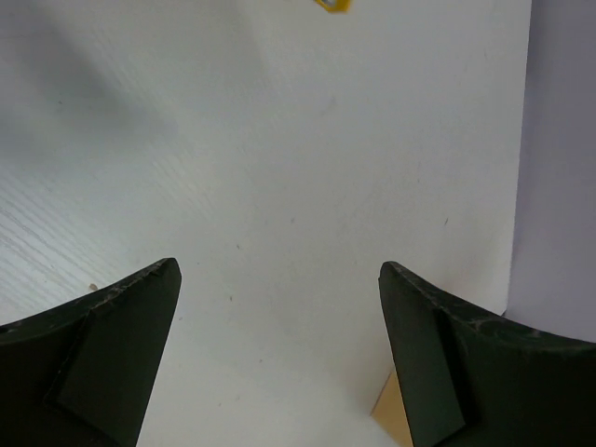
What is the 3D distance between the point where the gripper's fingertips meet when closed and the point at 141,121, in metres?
0.122

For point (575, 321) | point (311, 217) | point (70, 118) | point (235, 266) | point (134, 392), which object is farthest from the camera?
point (575, 321)

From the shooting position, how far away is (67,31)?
169mm

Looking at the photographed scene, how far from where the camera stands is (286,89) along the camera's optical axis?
0.252 m

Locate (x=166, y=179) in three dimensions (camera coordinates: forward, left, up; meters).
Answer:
(0.226, 0.077, 0.030)

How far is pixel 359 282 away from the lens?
408 mm

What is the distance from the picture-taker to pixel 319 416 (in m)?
0.486

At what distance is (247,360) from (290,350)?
54 millimetres

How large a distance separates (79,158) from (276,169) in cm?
13.0

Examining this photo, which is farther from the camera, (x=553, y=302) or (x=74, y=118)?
(x=553, y=302)

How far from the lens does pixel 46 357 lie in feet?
0.231

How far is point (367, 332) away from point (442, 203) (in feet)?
0.618

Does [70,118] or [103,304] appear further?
[70,118]

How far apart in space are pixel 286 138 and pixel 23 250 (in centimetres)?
17.6

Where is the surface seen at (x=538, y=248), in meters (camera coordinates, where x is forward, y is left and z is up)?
(0.632, -0.433, -0.037)

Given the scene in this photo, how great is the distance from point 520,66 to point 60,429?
1.732ft

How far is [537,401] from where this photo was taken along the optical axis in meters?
0.056

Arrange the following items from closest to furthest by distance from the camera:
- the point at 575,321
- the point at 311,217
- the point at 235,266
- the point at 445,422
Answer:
1. the point at 445,422
2. the point at 235,266
3. the point at 311,217
4. the point at 575,321

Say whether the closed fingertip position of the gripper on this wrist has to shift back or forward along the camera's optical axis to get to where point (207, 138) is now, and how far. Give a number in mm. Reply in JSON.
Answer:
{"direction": "forward", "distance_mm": 82}

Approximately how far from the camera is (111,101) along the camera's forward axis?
191mm

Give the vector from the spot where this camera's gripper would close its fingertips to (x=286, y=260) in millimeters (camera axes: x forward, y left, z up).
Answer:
(172, -1, -12)

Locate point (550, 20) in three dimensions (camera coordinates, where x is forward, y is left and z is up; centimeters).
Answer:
(39.3, -28.2, 22.4)

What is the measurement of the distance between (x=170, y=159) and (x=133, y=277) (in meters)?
0.120

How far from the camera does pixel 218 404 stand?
13.65 inches

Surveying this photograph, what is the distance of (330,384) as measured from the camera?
1.525 feet

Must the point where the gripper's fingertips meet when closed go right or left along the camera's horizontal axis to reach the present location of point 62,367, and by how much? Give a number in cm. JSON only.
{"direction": "left", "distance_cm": 4.2}
